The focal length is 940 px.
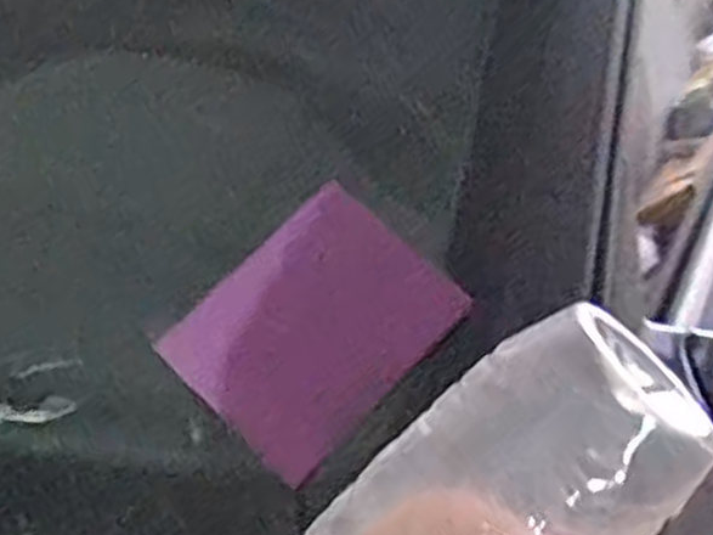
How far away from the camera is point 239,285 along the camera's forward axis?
0.536 meters

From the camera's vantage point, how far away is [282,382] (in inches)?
20.16

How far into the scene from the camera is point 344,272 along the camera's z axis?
520 millimetres

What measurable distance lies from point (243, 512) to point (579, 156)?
0.283 meters

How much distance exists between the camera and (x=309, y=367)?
0.513 metres

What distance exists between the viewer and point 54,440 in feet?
1.728

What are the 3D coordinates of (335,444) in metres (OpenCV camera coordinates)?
(-0.011, 0.095, 0.503)

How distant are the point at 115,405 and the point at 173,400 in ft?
0.111

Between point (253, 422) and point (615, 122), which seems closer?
point (253, 422)

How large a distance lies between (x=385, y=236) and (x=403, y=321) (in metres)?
0.049

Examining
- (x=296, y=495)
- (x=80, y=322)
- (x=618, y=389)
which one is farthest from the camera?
(x=80, y=322)

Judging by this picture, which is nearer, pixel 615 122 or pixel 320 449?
pixel 320 449

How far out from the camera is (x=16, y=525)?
1.676 feet

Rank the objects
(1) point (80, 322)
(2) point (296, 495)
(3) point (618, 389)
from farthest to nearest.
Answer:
(1) point (80, 322)
(2) point (296, 495)
(3) point (618, 389)

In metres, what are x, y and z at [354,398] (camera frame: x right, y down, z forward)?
(-0.001, 0.070, 0.507)

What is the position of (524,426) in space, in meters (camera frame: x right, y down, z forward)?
(0.049, 0.046, 0.273)

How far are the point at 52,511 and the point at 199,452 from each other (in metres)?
0.087

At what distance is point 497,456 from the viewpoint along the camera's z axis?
276 mm

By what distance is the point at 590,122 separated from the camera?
57.6 centimetres

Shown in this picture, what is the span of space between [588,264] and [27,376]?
1.093ft

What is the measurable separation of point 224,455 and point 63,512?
3.68 inches

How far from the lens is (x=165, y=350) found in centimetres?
52.9

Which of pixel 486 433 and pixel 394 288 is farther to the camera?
pixel 394 288
